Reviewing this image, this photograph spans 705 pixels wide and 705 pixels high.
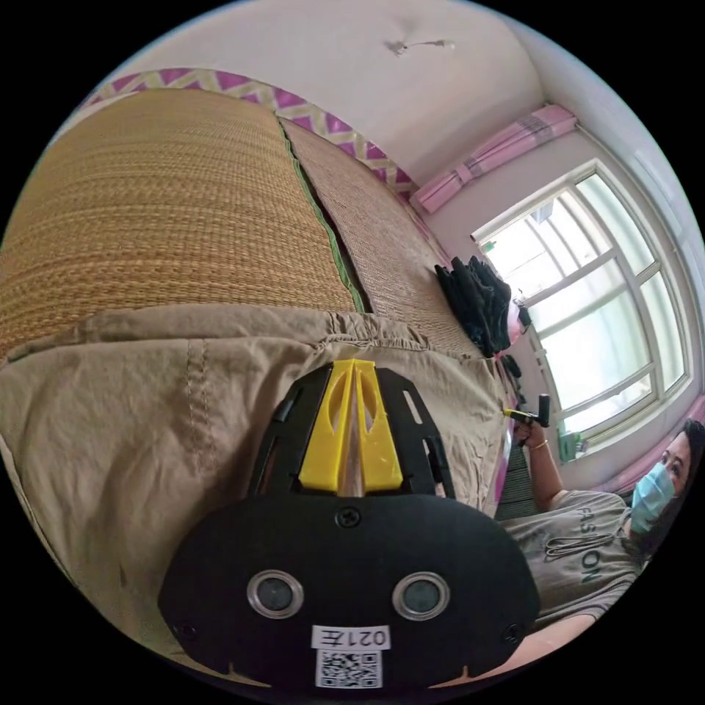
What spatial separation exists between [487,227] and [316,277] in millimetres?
2744

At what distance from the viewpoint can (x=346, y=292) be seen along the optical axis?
37.5 cm

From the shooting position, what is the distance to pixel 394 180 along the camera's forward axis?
6.787 ft

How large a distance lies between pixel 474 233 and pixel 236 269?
281.3cm

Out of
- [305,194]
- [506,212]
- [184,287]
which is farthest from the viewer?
[506,212]

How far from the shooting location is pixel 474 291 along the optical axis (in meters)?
0.92

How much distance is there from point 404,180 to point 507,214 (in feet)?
4.58

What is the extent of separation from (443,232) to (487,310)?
1977 mm

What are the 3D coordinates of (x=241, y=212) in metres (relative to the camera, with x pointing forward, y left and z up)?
(0.272, 0.193, 0.252)

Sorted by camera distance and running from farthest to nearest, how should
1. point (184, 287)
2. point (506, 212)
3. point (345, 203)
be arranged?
point (506, 212) → point (345, 203) → point (184, 287)

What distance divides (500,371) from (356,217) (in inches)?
63.45

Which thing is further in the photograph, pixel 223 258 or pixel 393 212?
pixel 393 212

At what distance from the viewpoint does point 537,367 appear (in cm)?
183.6

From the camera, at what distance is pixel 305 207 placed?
0.41 meters

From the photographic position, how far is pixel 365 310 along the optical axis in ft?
1.29

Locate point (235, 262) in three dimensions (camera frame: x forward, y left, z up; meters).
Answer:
(0.233, 0.159, 0.130)

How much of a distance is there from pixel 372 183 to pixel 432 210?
134.9cm

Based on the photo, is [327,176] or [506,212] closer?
[327,176]

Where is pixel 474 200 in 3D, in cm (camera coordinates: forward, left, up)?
(186.9, -150.8, 198.1)

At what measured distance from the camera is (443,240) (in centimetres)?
228.2

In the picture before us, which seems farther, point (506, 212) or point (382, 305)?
point (506, 212)

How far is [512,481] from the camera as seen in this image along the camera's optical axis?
5.304 feet

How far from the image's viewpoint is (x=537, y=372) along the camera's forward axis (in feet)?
6.02
